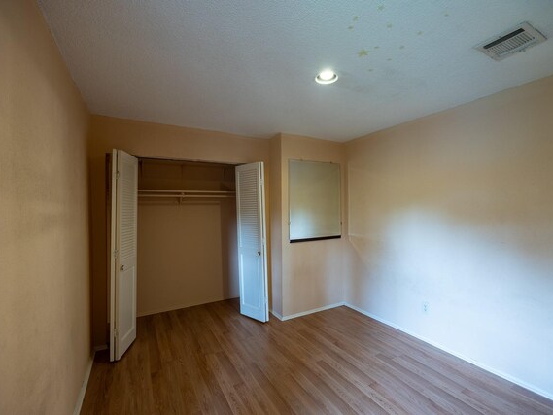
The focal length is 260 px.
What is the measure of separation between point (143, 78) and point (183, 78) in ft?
1.02

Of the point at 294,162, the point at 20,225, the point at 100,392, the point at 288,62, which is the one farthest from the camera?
the point at 294,162

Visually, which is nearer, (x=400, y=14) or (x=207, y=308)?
(x=400, y=14)

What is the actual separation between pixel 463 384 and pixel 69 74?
13.2 ft

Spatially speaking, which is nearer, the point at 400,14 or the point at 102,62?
the point at 400,14

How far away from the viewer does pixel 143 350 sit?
9.17 ft

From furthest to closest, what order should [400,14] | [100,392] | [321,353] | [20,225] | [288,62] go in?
[321,353]
[100,392]
[288,62]
[400,14]
[20,225]

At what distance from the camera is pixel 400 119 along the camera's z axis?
2.94 meters

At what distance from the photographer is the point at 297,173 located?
361 centimetres

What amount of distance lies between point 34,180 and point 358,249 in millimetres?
3520

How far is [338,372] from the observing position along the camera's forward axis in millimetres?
2374

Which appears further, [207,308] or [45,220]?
[207,308]

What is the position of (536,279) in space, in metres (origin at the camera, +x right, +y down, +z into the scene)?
(2.12, 0.58, 2.03)

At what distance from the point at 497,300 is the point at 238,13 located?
301cm

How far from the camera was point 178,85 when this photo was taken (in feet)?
7.02

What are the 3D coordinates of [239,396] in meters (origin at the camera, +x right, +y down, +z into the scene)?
(-0.30, 1.54, 2.12)

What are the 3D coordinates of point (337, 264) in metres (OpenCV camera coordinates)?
(0.96, 0.89, 3.96)

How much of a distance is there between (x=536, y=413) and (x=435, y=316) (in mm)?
990

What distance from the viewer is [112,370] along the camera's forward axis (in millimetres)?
2460

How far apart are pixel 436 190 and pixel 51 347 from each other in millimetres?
3359

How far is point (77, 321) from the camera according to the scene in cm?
209

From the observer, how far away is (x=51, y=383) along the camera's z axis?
56.5 inches

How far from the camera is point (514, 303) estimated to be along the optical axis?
215 cm
